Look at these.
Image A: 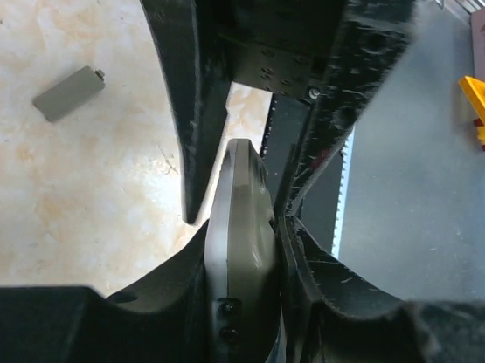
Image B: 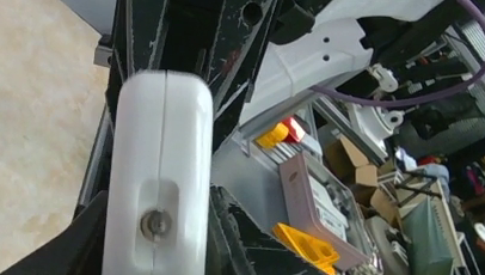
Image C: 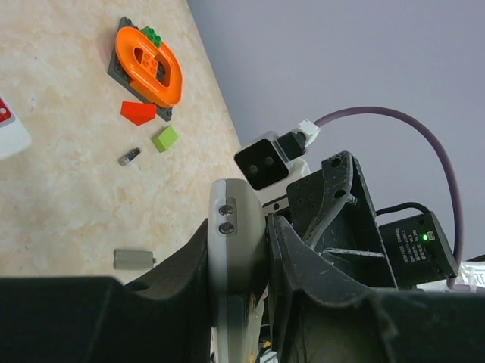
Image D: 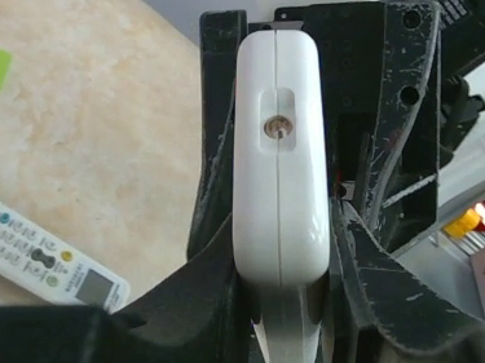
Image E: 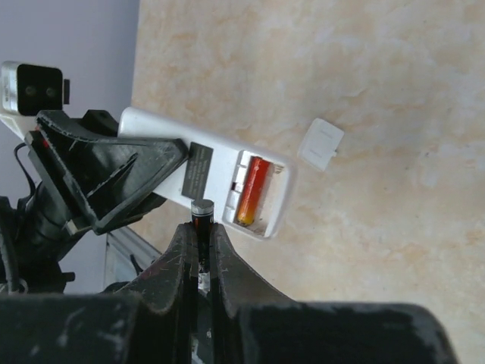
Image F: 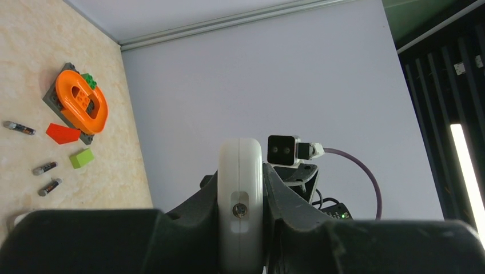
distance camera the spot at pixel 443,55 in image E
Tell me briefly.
28.1 centimetres.
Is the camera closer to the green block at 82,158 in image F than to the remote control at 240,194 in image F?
No.
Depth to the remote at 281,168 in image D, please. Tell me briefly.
10.1 centimetres.
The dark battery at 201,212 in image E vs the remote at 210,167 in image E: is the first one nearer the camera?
Yes.
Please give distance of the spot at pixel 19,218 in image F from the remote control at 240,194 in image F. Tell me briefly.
About 39.9 centimetres, straight-line.
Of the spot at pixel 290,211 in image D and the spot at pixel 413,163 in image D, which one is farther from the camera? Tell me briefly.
The spot at pixel 413,163 in image D.
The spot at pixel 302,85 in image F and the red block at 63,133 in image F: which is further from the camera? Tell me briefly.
The farther one is the spot at pixel 302,85 in image F.
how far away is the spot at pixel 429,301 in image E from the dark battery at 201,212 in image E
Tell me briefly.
The distance is about 26.4 centimetres.
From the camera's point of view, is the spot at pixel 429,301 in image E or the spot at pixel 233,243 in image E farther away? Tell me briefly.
The spot at pixel 233,243 in image E.
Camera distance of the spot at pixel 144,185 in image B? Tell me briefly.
Approximately 8.9 centimetres.
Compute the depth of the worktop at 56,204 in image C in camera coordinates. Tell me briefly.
34.7 centimetres or so.
